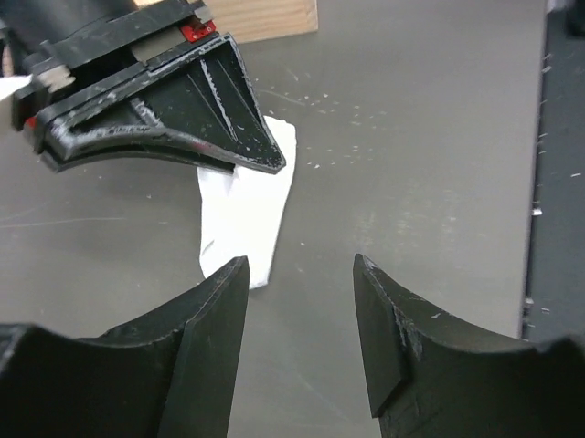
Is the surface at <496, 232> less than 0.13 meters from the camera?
no
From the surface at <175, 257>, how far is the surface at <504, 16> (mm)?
288 millimeters
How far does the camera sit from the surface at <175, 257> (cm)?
24 centimeters
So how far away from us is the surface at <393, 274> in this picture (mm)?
215 millimeters
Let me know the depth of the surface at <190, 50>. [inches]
7 inches
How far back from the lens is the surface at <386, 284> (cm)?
11 centimeters
